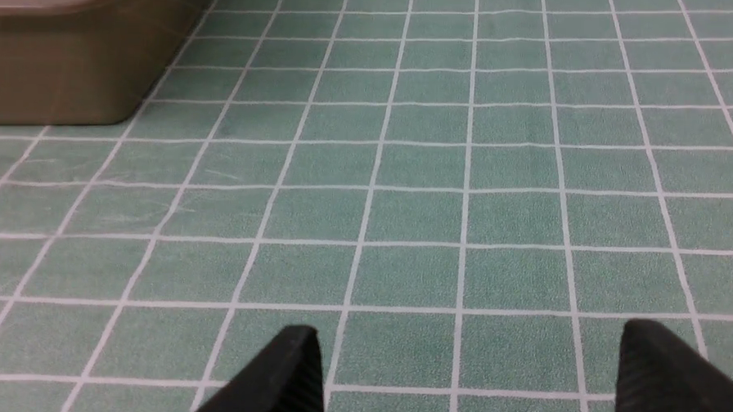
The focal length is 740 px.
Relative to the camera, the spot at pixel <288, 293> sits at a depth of 33 centimetres.
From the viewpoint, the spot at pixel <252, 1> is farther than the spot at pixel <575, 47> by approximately 9 centimetres.
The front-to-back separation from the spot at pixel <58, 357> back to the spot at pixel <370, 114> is 12 centimetres.
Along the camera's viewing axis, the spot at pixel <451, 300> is 31 centimetres out.
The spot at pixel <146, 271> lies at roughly 34 centimetres from the camera.
